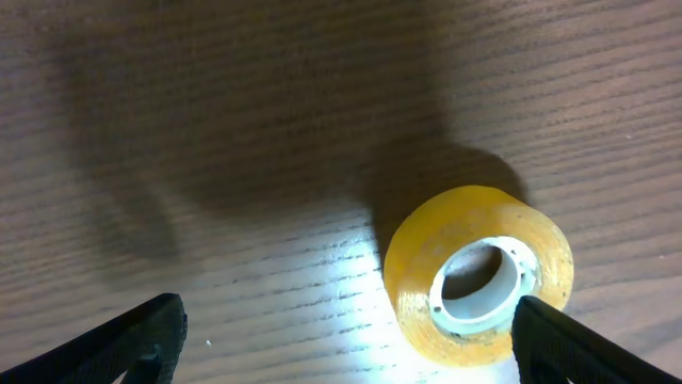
Does the TCP fall short of the tape roll at (481, 271) after 0.5 inches along its heading? Yes or no? Yes
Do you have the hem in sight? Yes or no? No
